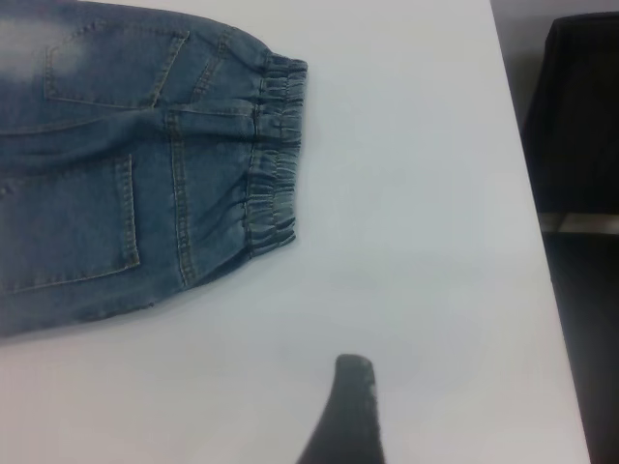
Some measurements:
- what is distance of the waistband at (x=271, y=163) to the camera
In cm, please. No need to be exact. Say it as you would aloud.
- Fifty-two centimetres.
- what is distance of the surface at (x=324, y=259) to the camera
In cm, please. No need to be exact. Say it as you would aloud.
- Forty-eight centimetres.
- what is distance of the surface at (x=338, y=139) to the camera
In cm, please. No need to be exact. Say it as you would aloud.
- Fifty-five centimetres.
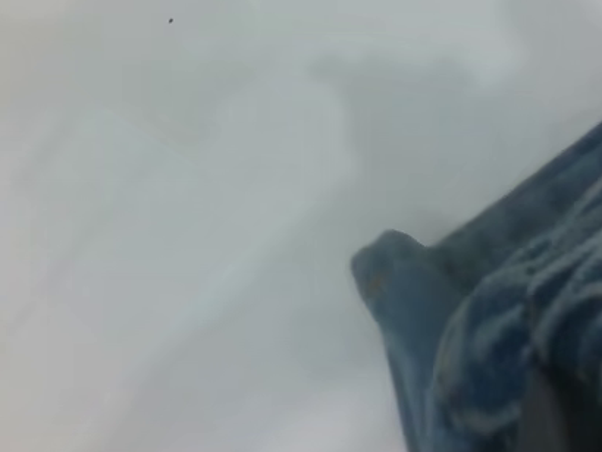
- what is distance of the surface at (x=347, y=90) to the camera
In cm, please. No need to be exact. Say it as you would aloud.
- Forty-three centimetres.
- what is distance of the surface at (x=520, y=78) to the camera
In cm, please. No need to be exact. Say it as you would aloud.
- Thirty-nine centimetres.
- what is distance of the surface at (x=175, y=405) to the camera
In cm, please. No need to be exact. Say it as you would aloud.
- Thirty-eight centimetres.
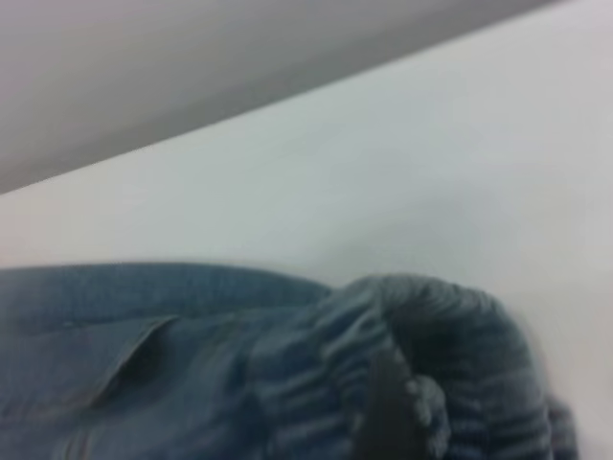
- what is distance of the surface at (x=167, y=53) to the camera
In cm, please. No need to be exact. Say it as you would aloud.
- Thirty-eight centimetres.
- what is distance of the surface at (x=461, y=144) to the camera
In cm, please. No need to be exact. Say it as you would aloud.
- Twenty-eight centimetres.
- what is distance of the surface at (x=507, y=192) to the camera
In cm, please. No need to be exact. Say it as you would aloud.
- Twenty-six centimetres.
